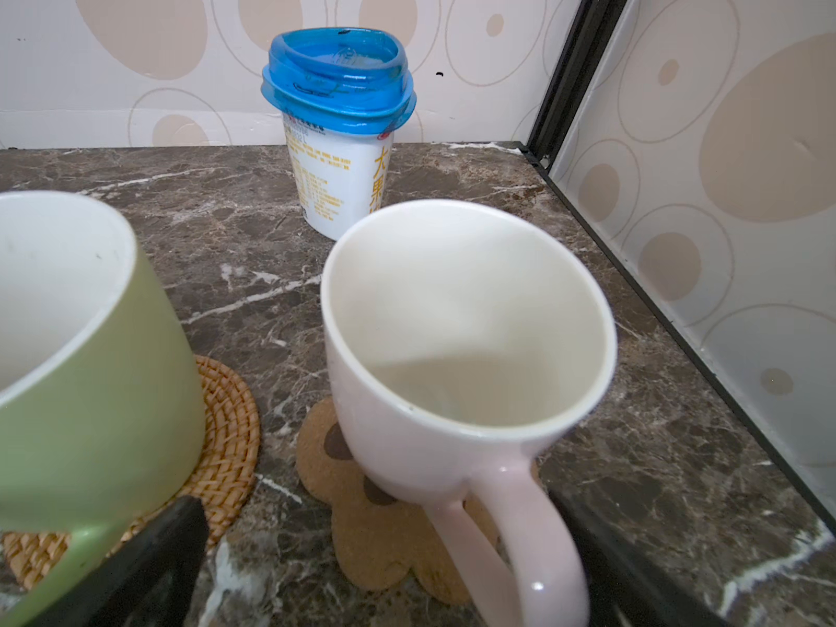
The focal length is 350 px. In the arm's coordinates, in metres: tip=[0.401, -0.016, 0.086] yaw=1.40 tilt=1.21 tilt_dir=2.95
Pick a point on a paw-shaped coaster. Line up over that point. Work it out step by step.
Paw-shaped coaster: pixel (387, 543)
Where the gripper would land: (366, 564)
Gap right in the image ~ 0.010 m
Gap up in the image ~ 0.008 m
Image right, in the arm's axes = (cos(yaw), sin(yaw)) = (cos(1.40), sin(1.40)) = (0.170, 0.985)
Image up, in the arm's axes = (-sin(yaw), cos(yaw)) = (-0.985, 0.170)
Move = gap right * image right + gap up * image up = 0.010 * (0.170, 0.985) + 0.008 * (-0.985, 0.170) = (-0.006, 0.011) m
Target = tip + move = (0.401, -0.016) + (-0.006, 0.011) = (0.395, -0.005) m
Distance to move = sqrt((-0.006)**2 + 0.011**2) = 0.013 m
Lined up to begin with (within 0.02 m)? 0.013 < 0.02, so yes
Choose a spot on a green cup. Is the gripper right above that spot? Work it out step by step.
Green cup: pixel (39, 412)
Where the gripper would land: (366, 564)
Gap right in the image ~ -0.077 m
Gap up in the image ~ 0.010 m
Image right, in the arm's axes = (cos(yaw), sin(yaw)) = (cos(1.40), sin(1.40)) = (0.170, 0.985)
Image up, in the arm's axes = (-sin(yaw), cos(yaw)) = (-0.985, 0.170)
Move = gap right * image right + gap up * image up = -0.077 * (0.170, 0.985) + 0.010 * (-0.985, 0.170) = (-0.023, -0.074) m
Target = tip + move = (0.401, -0.016) + (-0.023, -0.074) = (0.378, -0.090) m
Distance to move = sqrt((-0.023)**2 + (-0.074)**2) = 0.077 m
Lined up (within 0.02 m)? 0.077 >= 0.02, so no
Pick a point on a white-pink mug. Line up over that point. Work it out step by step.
White-pink mug: pixel (471, 329)
Where the gripper would land: (366, 564)
Gap right in the image ~ 0.042 m
Gap up in the image ~ 0.071 m
Image right, in the arm's axes = (cos(yaw), sin(yaw)) = (cos(1.40), sin(1.40)) = (0.170, 0.985)
Image up, in the arm's axes = (-sin(yaw), cos(yaw)) = (-0.985, 0.170)
Move = gap right * image right + gap up * image up = 0.042 * (0.170, 0.985) + 0.071 * (-0.985, 0.170) = (-0.063, 0.053) m
Target = tip + move = (0.401, -0.016) + (-0.063, 0.053) = (0.338, 0.037) m
Distance to move = sqrt((-0.063)**2 + 0.053**2) = 0.082 m
Lined up to begin with (within 0.02 m)? 0.082 >= 0.02, so no
